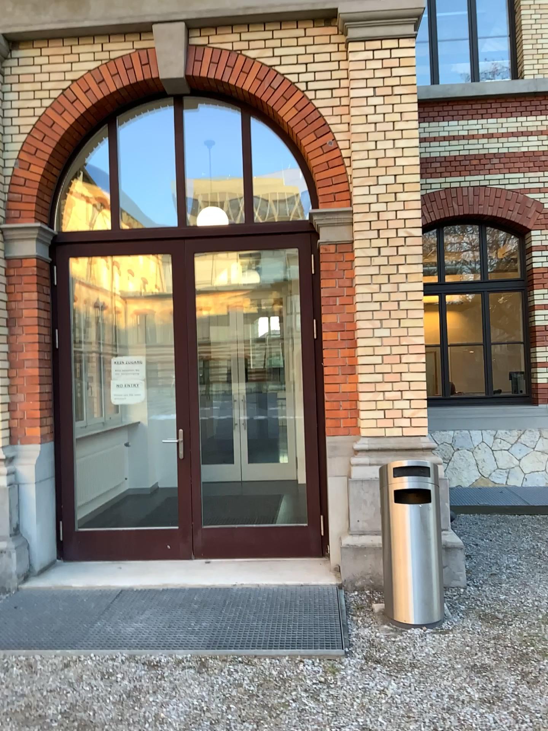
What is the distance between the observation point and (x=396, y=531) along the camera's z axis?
3.84 m

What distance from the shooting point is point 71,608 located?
13.5ft

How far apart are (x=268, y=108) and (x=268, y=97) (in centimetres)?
9

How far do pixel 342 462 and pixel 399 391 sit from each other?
2.31 feet

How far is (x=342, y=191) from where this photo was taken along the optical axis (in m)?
4.84

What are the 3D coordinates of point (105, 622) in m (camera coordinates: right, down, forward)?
(-1.07, 1.69, 3.89)

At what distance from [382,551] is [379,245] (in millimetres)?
2312

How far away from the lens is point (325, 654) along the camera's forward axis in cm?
345

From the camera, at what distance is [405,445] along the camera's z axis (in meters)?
4.59

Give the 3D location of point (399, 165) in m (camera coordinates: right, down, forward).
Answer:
(0.99, -1.49, 4.73)

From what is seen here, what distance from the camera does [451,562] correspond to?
4.64m

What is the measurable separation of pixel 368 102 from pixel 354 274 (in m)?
1.34

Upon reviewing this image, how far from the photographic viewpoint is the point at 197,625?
3830 mm

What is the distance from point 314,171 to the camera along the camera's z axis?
495 centimetres

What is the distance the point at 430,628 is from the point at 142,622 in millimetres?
1810

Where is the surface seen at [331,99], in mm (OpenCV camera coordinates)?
(468, -2067, 4891)

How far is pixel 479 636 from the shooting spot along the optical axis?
363cm
